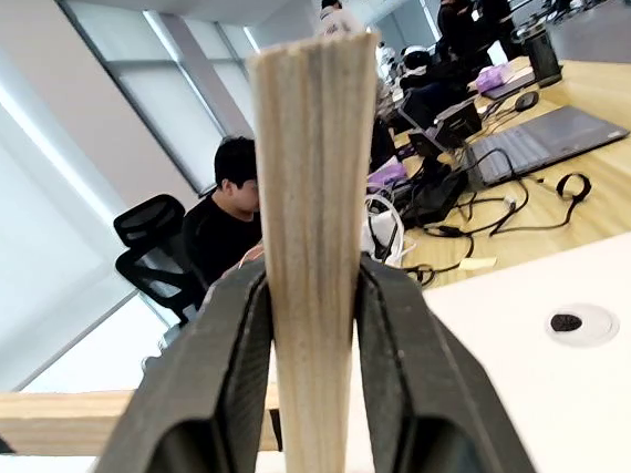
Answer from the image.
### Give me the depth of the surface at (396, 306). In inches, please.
Roughly 2.7 inches.

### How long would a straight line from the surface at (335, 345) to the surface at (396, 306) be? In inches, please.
Roughly 1.0 inches.

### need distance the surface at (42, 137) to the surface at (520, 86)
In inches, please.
Roughly 79.5 inches.

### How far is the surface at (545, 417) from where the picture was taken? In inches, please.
Roughly 10.6 inches.

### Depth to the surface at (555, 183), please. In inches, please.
Roughly 22.9 inches.

